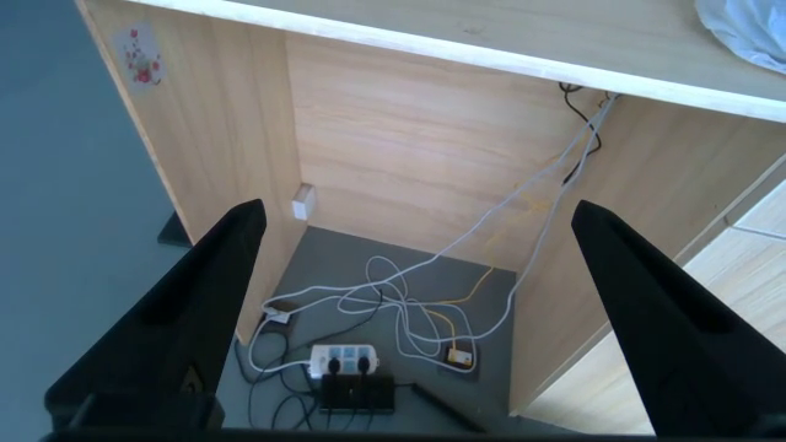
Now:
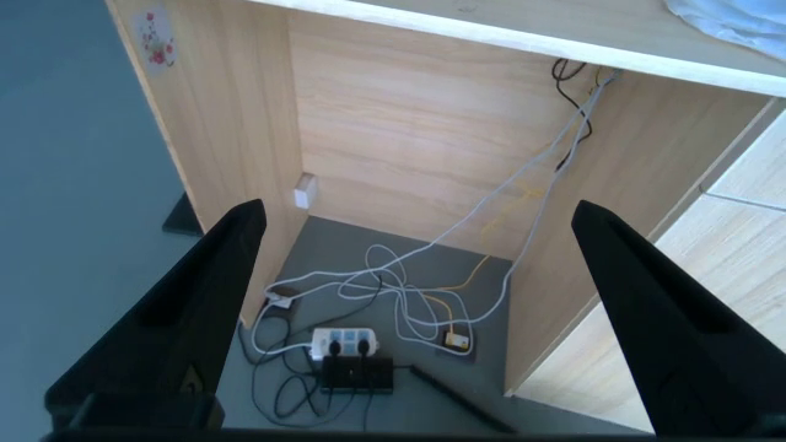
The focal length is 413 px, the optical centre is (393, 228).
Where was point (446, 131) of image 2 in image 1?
[449, 143]
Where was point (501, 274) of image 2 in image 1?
[507, 287]
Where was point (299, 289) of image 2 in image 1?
[297, 303]
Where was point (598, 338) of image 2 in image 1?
[610, 365]
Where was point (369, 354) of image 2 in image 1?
[369, 372]
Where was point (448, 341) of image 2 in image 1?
[451, 358]
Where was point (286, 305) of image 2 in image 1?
[284, 320]
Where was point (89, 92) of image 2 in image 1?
[84, 98]
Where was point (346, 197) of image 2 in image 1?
[346, 207]
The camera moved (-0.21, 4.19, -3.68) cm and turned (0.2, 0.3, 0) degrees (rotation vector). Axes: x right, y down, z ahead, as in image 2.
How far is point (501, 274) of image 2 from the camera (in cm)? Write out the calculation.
Same point in image 1: (507, 287)
Lens distortion: small
Corrected for the turn = (507, 287) rotated by (-0.2, -0.3, 0) degrees = (505, 288)
Disparity in y = 288 - 274 = 14 px
Pixels from centre = 288 - 228 = 60 px
Depth = (focal length · move down - pixels from centre · move ahead) / disparity = (413 · 4.19 - 60 · (-3.68)) / 14 = (1730.47 - (-220.8)) / 14 = 1951.27 / 14 = 139.4 cm
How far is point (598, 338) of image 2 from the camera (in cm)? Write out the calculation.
Same point in image 1: (610, 365)
Lens distortion: small
Corrected for the turn = (610, 365) rotated by (-0.2, -0.3, 0) degrees = (607, 366)
Disparity in y = 366 - 338 = 28 px
Pixels from centre = 366 - 228 = 138 px
Depth = (focal length · move down - pixels from centre · move ahead) / disparity = (413 · 4.19 - 138 · (-3.68)) / 28 = (1730.47 - (-507.84)) / 28 = 2238.31 / 28 = 79.9 cm
